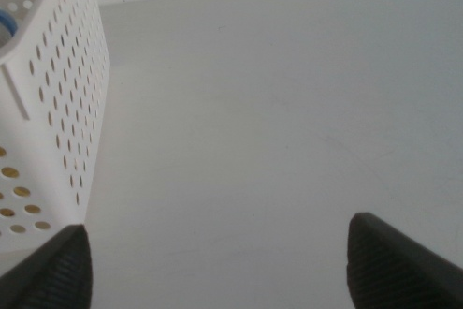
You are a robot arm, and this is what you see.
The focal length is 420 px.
**Question:** With a tolerance of 45 mm, is the gripper pointed at the white perforated dustbin near 7,107?
**Answer:** nope

**Question:** How far does the hand need to go straight ahead to be even with the white perforated dustbin near 7,107? Tell me briefly.
**Answer:** Around 108 mm forward.

